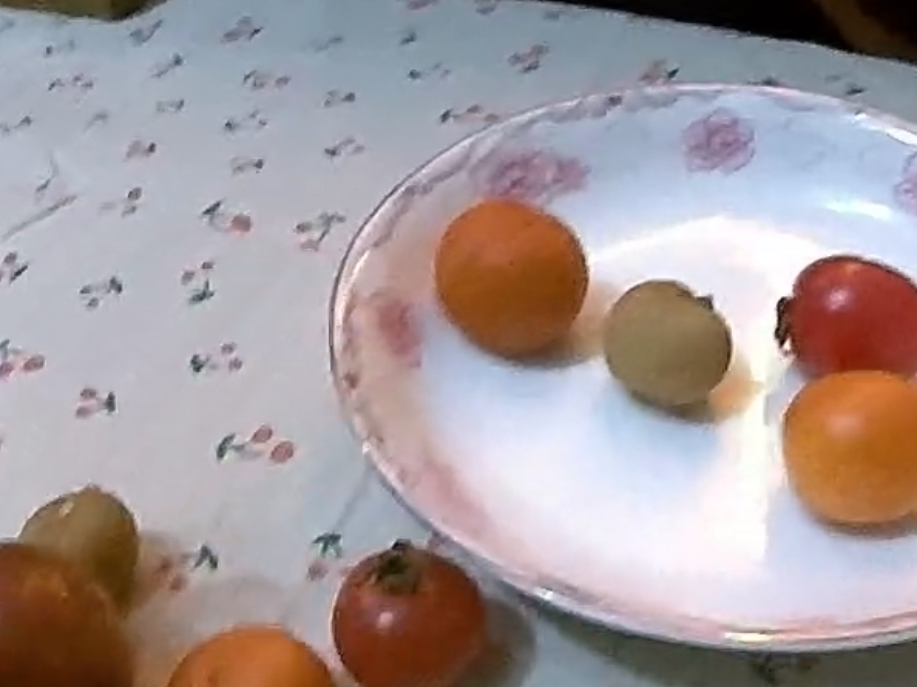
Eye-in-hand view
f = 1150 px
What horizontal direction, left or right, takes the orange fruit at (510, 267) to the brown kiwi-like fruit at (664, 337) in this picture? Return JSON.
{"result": "right"}
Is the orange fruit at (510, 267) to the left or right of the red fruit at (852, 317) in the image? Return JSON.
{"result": "left"}
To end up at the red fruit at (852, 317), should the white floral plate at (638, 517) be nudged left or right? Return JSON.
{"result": "right"}
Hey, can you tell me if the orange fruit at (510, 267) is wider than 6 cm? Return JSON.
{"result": false}
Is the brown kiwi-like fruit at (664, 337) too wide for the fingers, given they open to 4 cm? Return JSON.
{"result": false}
